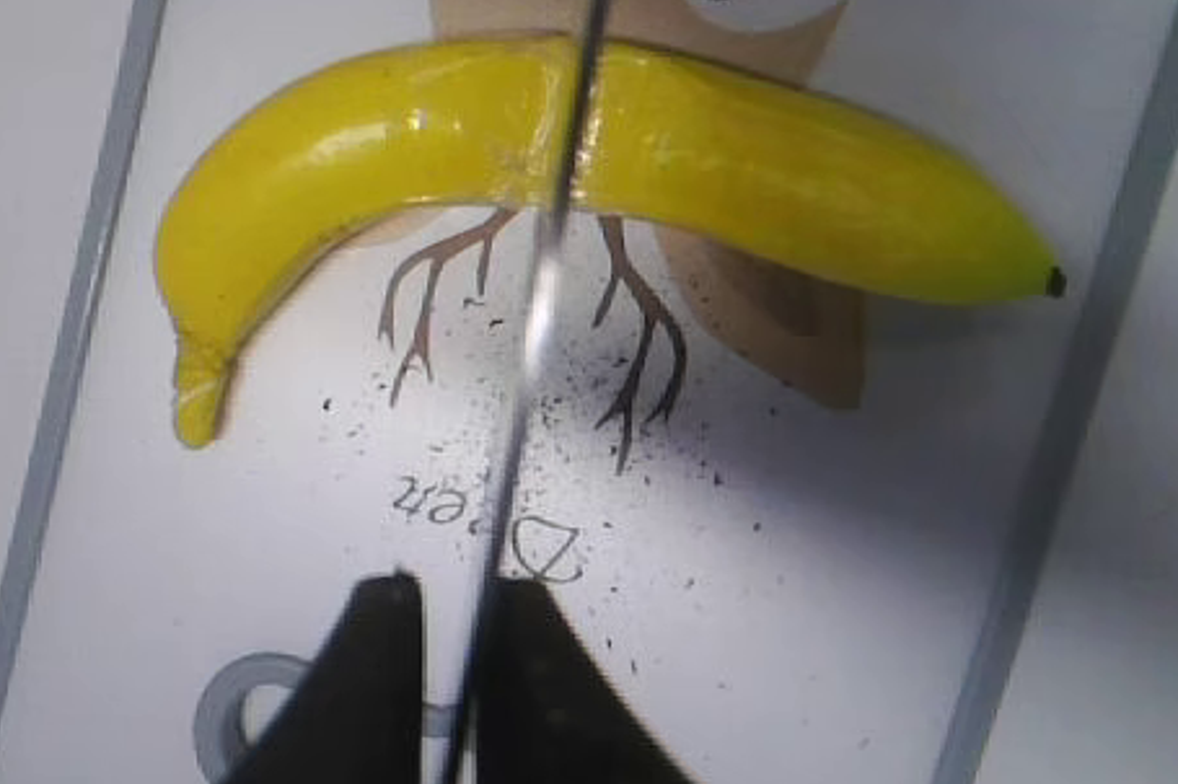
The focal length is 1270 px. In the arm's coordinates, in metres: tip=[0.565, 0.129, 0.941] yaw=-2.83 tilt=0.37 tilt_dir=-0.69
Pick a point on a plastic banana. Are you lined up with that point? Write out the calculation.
Plastic banana: pixel (803, 182)
Where the gripper would land: (597, 450)
Gap right in the image ~ 0.041 m
Gap up in the image ~ 0.057 m
Image right, in the arm's axes = (cos(yaw), sin(yaw)) = (cos(-2.83), sin(-2.83)) = (-0.952, -0.307)
Image up, in the arm's axes = (-sin(yaw), cos(yaw)) = (0.307, -0.952)
Move = gap right * image right + gap up * image up = 0.041 * (-0.952, -0.307) + 0.057 * (0.307, -0.952) = (-0.022, -0.067) m
Target = tip + move = (0.565, 0.129) + (-0.022, -0.067) = (0.543, 0.062) m
Length of the move = sqrt((-0.022)**2 + (-0.067)**2) = 0.071 m
Lined up (within 0.02 m)? 0.071 >= 0.02, so no
